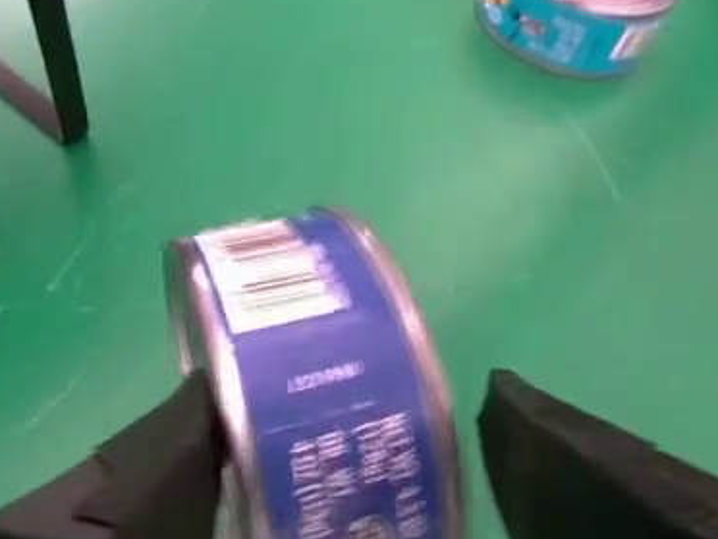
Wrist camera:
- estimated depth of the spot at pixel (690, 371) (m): 0.22
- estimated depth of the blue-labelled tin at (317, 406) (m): 0.09
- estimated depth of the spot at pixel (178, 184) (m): 0.22
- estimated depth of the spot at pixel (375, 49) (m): 0.29
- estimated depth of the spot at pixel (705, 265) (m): 0.25
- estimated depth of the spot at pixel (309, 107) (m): 0.26
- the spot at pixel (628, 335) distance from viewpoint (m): 0.22
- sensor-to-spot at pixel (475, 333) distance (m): 0.21
